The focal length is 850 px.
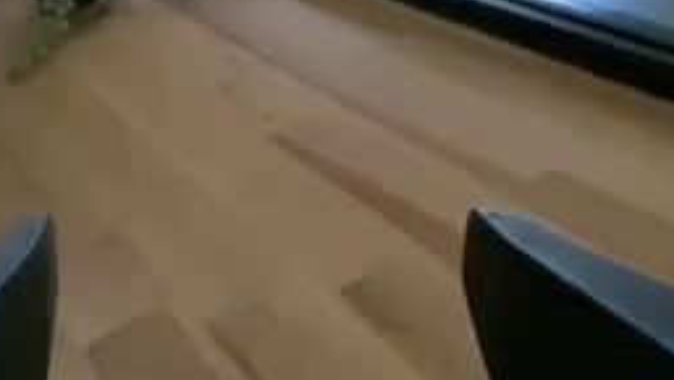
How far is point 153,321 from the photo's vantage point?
13.57 inches

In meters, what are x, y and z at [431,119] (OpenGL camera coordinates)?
(0.045, 0.036, -0.437)

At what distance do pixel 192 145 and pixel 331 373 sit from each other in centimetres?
17.5

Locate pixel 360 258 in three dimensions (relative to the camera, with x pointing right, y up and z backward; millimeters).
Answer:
(8, -27, -361)

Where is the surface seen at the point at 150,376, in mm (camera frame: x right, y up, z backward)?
(-71, -70, -322)

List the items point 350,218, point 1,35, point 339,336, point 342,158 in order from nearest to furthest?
point 339,336 → point 350,218 → point 342,158 → point 1,35

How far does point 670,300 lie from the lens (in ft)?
0.283

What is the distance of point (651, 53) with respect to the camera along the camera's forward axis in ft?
1.402

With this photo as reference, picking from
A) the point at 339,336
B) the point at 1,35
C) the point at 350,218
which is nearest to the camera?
the point at 339,336

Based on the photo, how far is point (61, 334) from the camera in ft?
1.129

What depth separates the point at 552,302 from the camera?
91mm

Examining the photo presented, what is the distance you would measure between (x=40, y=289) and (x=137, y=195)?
13.01 inches

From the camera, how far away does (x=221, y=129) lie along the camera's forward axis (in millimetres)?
455

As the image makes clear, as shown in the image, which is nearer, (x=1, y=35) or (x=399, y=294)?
(x=399, y=294)

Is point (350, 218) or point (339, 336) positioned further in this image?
point (350, 218)

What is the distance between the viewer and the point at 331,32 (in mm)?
529

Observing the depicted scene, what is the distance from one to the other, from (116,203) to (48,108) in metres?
0.123

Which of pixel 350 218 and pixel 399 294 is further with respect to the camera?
pixel 350 218

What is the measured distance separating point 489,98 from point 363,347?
0.569ft

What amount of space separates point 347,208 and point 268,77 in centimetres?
13.5

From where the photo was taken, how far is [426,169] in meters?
0.406

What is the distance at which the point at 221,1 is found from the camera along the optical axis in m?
0.590

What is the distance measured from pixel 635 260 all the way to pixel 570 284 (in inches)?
10.65
